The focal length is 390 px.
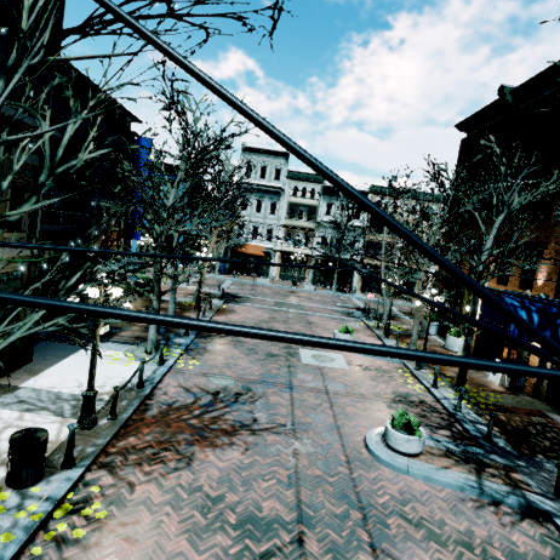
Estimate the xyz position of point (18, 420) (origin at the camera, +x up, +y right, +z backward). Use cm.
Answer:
(-327, -615, -933)

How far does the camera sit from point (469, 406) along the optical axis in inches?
559

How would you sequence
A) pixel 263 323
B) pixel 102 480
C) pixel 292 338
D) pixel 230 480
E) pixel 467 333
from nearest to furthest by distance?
1. pixel 292 338
2. pixel 102 480
3. pixel 230 480
4. pixel 467 333
5. pixel 263 323

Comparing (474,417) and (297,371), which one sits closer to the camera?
(474,417)

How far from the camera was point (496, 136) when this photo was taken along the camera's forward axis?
20.9 metres

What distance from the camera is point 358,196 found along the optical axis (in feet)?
3.30

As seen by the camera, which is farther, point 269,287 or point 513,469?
point 269,287

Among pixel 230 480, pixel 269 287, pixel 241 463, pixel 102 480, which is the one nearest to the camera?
pixel 102 480

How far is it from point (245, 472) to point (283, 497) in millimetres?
1070

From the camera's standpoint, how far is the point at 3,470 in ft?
24.9

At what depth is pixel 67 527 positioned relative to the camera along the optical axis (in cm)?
670

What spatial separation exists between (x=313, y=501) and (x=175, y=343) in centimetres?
988

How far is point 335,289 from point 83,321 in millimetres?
26387

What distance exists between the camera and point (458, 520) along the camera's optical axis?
830 centimetres

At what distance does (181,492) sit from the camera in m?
7.92

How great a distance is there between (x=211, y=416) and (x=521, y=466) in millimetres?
8439

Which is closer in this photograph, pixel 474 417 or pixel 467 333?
pixel 474 417

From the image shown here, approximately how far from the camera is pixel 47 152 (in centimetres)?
618

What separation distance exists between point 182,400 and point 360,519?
6.06m

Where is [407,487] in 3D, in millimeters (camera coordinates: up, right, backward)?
(-4731, 2931, -9159)

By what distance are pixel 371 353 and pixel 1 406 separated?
38.4ft

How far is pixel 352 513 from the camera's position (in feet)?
26.4

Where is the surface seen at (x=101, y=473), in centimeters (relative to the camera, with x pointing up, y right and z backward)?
(-392, -364, -814)
